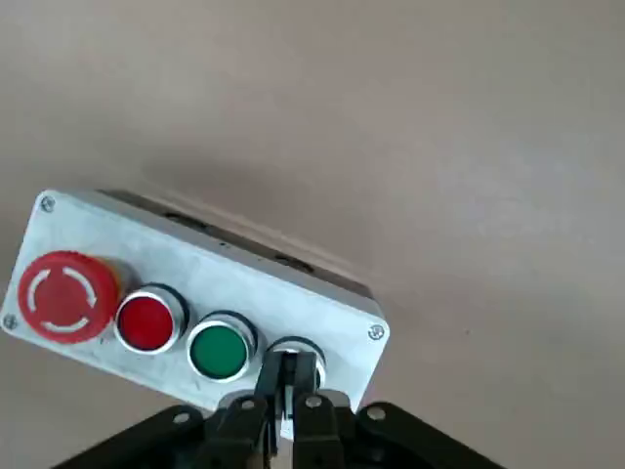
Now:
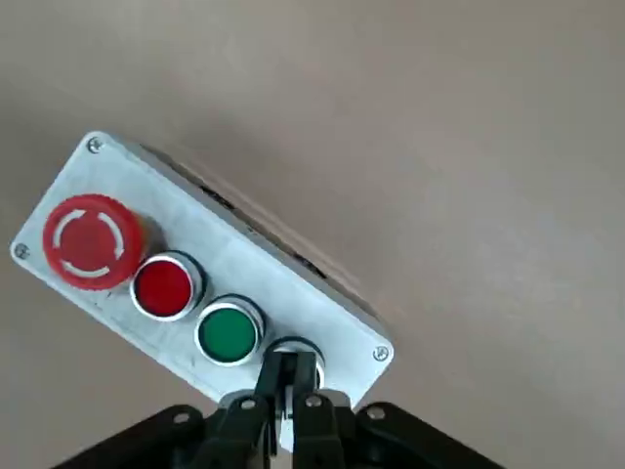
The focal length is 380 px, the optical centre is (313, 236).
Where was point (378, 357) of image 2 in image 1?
[374, 336]
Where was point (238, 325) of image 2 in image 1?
[227, 340]
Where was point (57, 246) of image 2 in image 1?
[33, 310]
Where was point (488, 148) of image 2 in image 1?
[441, 101]
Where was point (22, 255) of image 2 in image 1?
[12, 325]
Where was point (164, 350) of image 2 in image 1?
[167, 381]
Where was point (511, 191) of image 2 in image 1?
[475, 137]
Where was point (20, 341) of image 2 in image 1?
[45, 405]
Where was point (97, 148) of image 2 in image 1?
[50, 206]
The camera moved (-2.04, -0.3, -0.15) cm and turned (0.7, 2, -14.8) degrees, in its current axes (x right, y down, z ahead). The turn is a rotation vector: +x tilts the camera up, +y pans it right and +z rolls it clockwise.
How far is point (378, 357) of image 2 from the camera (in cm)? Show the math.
Same point in image 1: (374, 336)
Lens distortion: small
Without the rotation = (374, 336) rotated by (-0.7, -2, 14.8) degrees = (333, 351)
Shift in x = 333 - 378 = -45 px
Pixels from centre = 333 - 313 = 20 px
Depth = (focal length * move right - pixels from centre * move ahead) / shift = (380 * (-2.04) - 20 * (-0.15)) / (-45) = (-775.2 - (-3)) / (-45) = -772.2 / (-45) = 17.2 cm
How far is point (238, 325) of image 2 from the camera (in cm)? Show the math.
Same point in image 1: (227, 340)
Lens distortion: small
Without the rotation = (227, 340) rotated by (-0.7, -2, 14.8) degrees = (188, 318)
Shift in x = 188 - 238 = -50 px
Pixels from centre = 188 - 313 = -125 px
Depth = (focal length * move right - pixels from centre * move ahead) / shift = (380 * (-2.04) - (-125) * (-0.15)) / (-50) = (-775.2 - 18.75) / (-50) = -793.95 / (-50) = 15.9 cm
